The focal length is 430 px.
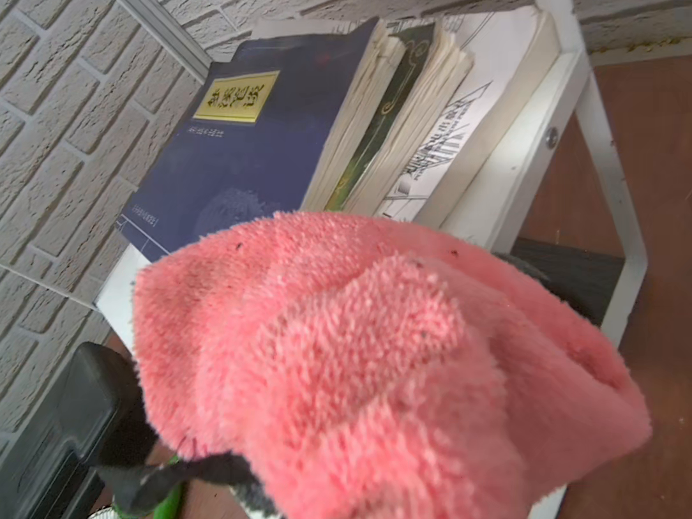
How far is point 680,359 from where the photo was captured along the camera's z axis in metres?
0.25

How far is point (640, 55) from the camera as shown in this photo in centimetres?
35.4

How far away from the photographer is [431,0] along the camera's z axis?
42.8cm

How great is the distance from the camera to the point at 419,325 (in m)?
0.06

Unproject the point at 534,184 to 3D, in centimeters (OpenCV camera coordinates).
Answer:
(7.4, -2.8, 16.8)

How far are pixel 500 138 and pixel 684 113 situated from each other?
0.24m

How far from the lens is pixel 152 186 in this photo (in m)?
0.28

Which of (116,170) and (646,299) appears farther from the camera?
(116,170)

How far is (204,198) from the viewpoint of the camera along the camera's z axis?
22.7cm

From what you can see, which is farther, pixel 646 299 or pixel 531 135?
pixel 646 299

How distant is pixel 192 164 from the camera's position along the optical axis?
10.14 inches

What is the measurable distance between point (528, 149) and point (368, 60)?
0.245ft

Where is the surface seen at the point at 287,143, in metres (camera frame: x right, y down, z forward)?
(-0.027, -0.050, 0.197)

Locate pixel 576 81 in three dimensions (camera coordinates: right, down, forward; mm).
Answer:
(97, -70, 178)

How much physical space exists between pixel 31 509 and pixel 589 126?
24.75 inches

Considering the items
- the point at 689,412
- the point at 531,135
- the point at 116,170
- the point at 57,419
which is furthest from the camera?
the point at 116,170

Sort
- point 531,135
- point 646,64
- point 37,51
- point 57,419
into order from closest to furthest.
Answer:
point 531,135
point 646,64
point 57,419
point 37,51

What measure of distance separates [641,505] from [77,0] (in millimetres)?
897

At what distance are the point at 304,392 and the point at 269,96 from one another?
19.6cm

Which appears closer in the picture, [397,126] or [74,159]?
[397,126]

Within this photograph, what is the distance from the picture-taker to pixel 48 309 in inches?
28.74

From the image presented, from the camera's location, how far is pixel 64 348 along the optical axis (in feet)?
2.47

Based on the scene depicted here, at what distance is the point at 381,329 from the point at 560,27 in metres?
0.17
